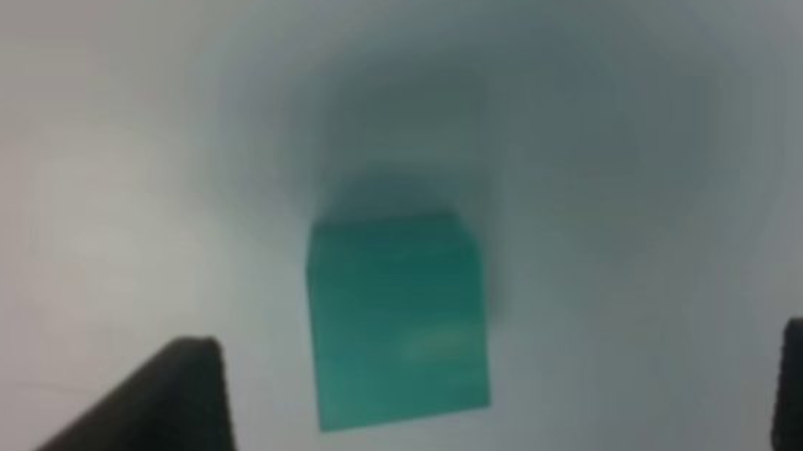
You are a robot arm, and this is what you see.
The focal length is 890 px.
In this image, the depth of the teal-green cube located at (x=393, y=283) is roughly 19.8 cm.
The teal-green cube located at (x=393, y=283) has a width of 3.9 cm.
